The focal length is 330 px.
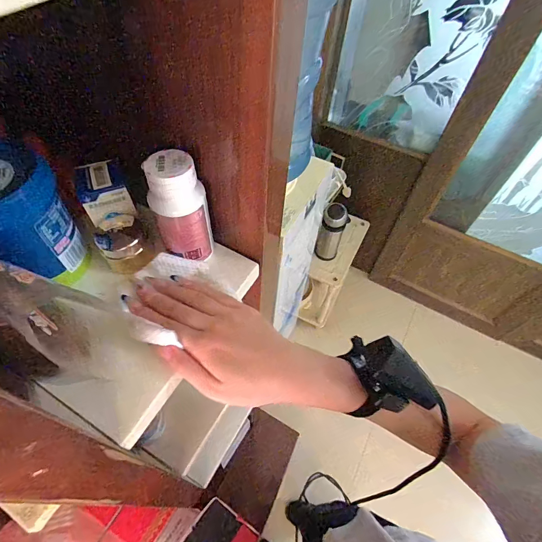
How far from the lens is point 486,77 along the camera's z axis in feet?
3.368

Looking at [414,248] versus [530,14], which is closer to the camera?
[530,14]

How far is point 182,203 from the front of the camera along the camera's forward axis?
0.274m

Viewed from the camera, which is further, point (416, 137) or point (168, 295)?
point (416, 137)

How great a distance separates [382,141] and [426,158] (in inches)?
7.34

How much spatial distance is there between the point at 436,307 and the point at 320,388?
1629 mm

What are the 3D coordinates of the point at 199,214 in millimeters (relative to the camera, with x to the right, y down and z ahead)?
(-63, -49, 292)

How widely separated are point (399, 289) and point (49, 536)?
1.601 metres

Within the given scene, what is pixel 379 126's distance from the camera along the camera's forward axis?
128.3 centimetres

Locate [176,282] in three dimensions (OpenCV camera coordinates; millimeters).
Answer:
(-90, 11, 316)

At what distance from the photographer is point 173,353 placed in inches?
10.77

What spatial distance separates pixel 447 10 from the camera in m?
0.953

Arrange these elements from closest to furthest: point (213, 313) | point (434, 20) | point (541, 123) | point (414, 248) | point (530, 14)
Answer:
point (213, 313) → point (530, 14) → point (434, 20) → point (541, 123) → point (414, 248)

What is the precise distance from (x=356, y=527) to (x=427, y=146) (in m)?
1.185

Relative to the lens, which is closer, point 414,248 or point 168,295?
point 168,295

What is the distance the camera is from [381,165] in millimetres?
1372

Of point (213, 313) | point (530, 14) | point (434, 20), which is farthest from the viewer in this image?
point (434, 20)

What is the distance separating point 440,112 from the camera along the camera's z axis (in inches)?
44.58

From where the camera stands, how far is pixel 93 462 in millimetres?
231

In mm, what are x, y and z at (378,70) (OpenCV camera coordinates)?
(375, -699, 1156)

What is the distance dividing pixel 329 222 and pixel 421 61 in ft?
1.926

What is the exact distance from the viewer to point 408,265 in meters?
1.625

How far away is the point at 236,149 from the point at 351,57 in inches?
43.81
